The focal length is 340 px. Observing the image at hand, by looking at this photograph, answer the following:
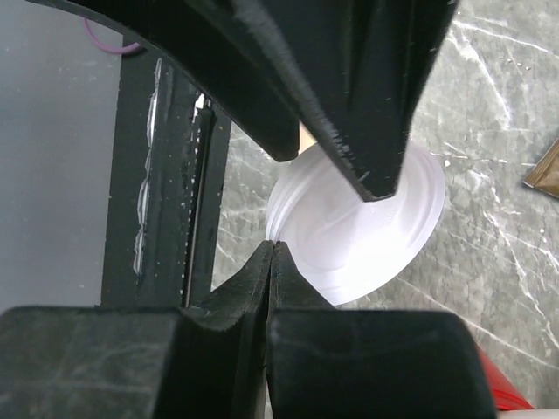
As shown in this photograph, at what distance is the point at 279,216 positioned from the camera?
5.59 inches

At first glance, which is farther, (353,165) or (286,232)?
(286,232)

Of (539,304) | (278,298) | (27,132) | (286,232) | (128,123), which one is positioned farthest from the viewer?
(27,132)

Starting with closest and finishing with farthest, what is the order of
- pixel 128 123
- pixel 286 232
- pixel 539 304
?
pixel 286 232, pixel 539 304, pixel 128 123

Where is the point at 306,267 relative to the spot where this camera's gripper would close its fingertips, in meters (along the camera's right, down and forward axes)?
(0.015, 0.009, 0.011)

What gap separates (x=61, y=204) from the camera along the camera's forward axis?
1.519 feet

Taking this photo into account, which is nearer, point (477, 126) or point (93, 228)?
point (477, 126)

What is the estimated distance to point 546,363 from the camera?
366 millimetres

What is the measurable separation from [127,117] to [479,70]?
42.3cm

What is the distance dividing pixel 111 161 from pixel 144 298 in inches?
7.21

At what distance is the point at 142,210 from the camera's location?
44.1 centimetres

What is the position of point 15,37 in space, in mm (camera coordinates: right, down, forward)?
(-373, -234, 470)

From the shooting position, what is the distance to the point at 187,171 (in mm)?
432

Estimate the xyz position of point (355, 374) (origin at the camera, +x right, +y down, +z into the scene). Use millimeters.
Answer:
(6, 15, 30)

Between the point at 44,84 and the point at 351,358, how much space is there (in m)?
0.576

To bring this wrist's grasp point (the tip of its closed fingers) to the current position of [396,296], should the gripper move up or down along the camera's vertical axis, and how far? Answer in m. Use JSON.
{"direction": "down", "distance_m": 0.083}

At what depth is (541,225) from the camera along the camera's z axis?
36.4 cm

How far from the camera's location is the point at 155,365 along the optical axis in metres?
0.031

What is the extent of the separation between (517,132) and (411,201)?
295mm

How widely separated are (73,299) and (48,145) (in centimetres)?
21.4

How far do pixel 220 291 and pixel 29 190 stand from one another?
510mm

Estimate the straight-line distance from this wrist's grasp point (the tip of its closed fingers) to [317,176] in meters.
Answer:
0.037

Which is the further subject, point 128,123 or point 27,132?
point 27,132

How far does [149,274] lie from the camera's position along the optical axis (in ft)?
1.451

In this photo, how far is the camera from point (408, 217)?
0.160 meters

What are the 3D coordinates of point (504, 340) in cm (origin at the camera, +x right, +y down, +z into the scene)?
(24.0, 14.6, 37.3)

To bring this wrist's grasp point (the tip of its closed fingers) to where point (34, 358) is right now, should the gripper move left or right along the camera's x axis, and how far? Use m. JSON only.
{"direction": "left", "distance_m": 0.018}
